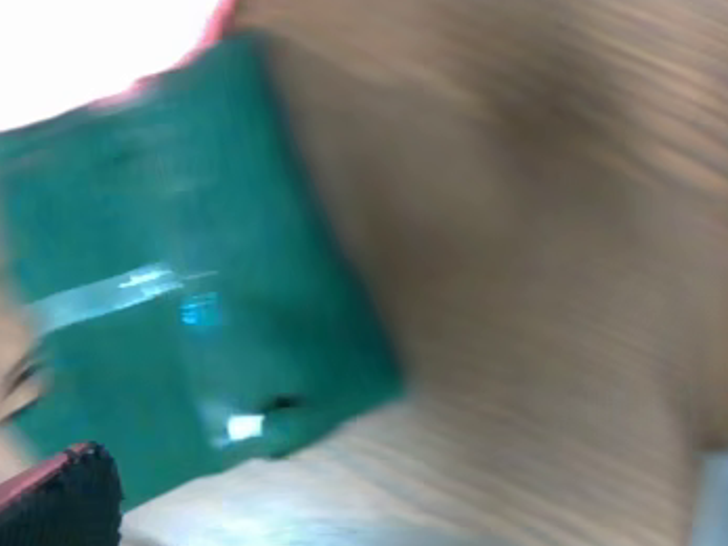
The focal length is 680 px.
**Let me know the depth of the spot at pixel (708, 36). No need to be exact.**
34 centimetres

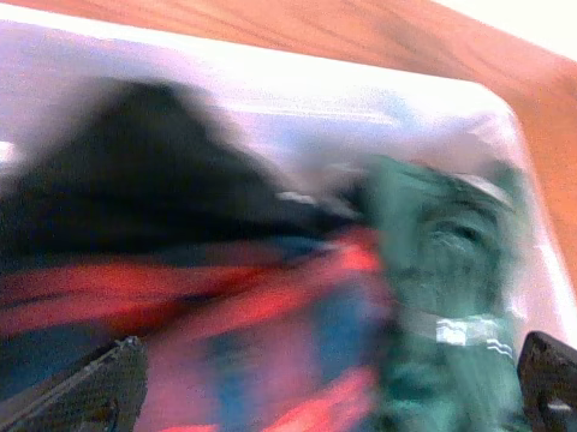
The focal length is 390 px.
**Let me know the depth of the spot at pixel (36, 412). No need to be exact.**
7 centimetres

